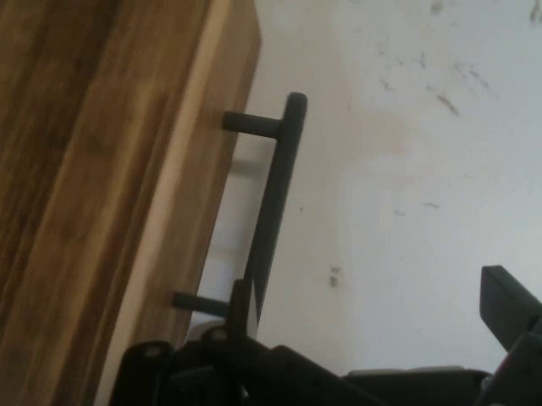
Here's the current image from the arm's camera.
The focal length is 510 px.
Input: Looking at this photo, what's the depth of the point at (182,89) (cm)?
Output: 29.4 cm
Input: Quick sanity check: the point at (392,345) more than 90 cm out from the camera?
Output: no
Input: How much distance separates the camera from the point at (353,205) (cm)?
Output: 39.2 cm
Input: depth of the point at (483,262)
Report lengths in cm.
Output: 37.1 cm
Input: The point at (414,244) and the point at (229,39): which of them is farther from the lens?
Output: the point at (414,244)
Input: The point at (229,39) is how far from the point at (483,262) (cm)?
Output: 23.6 cm
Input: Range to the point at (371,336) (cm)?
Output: 36.4 cm
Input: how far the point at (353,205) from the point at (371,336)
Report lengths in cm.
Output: 9.7 cm
